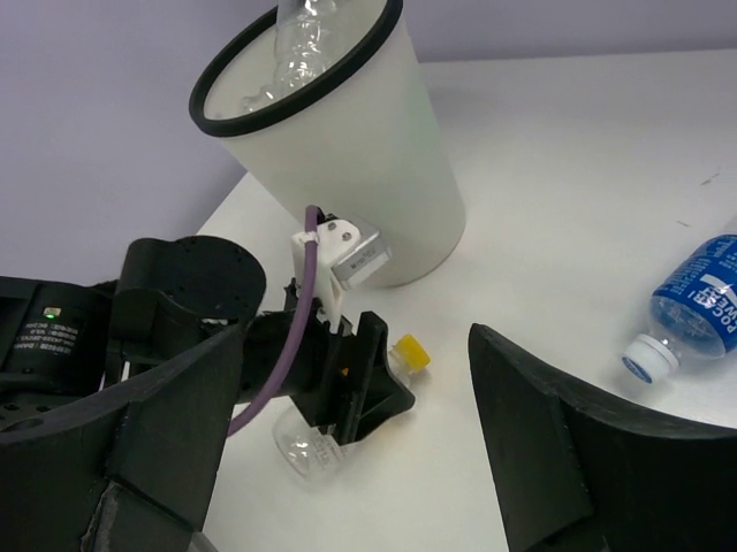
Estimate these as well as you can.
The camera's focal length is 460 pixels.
As far as I can tell, pixel column 641, row 220 is 16.3 inches from the camera.
As for pixel column 486, row 339 and pixel column 24, row 221, the farther away is pixel column 24, row 221.
Between pixel column 671, row 411 and pixel column 630, row 265, the object deeper in the scene is pixel column 630, row 265.
Pixel column 332, row 422 lies at roughly 12.7 inches from the camera.
From where the picture was taken, pixel column 109, row 401 is about 3.4 inches away.
Between pixel column 332, row 422 and pixel column 486, row 339, the distance is 8.7 inches.
A straight line from pixel column 24, row 221 to pixel column 671, row 411 would be 29.8 inches long.
